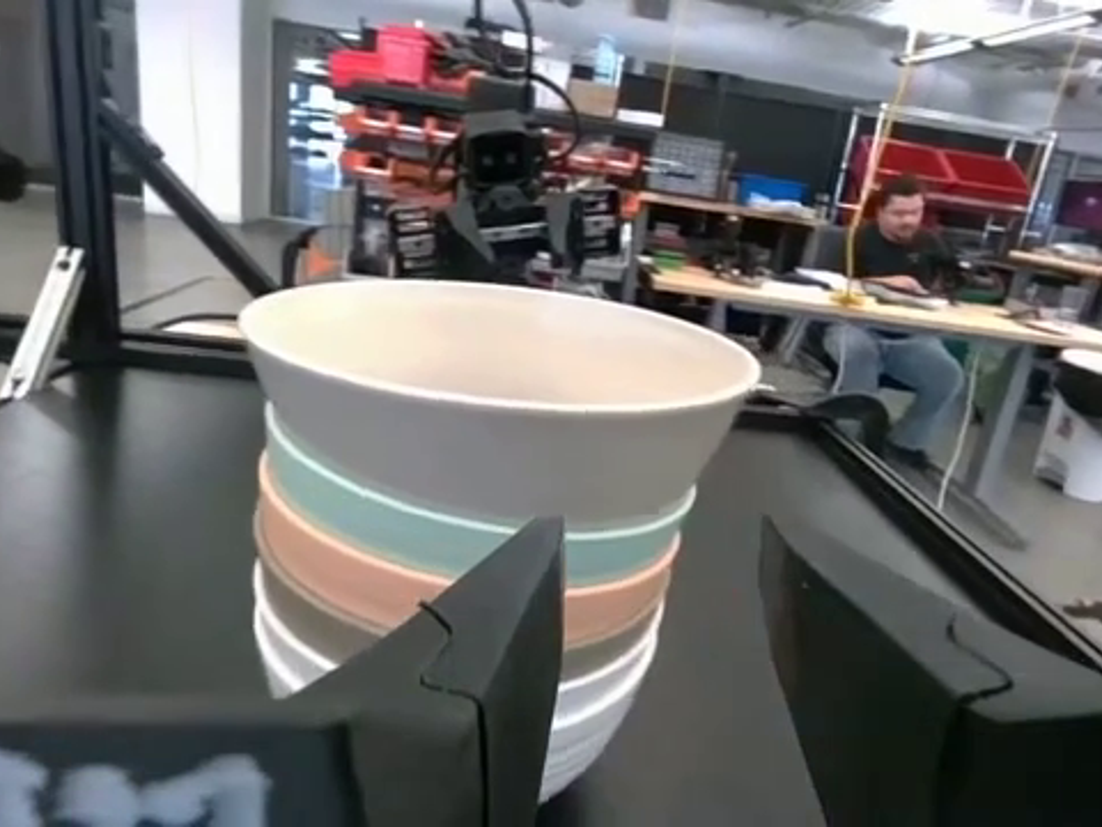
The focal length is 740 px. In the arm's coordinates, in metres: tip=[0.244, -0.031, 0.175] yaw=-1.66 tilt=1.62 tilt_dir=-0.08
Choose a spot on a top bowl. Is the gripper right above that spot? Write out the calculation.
Top bowl: at (430, 359)
Spot straight below the gripper: below the image
Error right in the image ≈ -0.076 m
Error up in the image ≈ 0.212 m
Image right, in the arm's axes = (cos(yaw), sin(yaw)) = (cos(-1.66), sin(-1.66)) = (-0.089, -0.996)
Image up, in the arm's axes = (-sin(yaw), cos(yaw)) = (0.996, -0.089)
Move = error right * image right + error up * image up = -0.076 * (-0.089, -0.996) + 0.212 * (0.996, -0.089) = (0.218, 0.057) m
Target = tip + move = (0.244, -0.031) + (0.218, 0.057) = (0.462, 0.026) m
Distance to move = sqrt(0.218^2 + 0.057^2) = 0.225 m
Lined up (within 0.02 m)? 0.225 >= 0.02, so no
